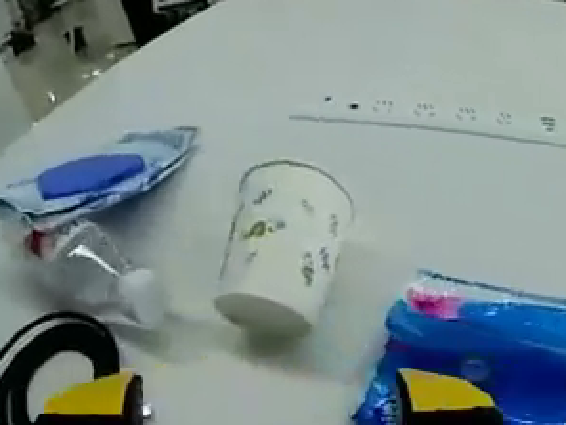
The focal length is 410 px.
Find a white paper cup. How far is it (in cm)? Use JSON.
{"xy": [293, 209], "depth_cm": 21.0}
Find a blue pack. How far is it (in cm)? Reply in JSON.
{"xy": [557, 362], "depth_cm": 13.4}
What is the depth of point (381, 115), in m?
0.37
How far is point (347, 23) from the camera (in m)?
0.62
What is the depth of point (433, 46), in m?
0.48
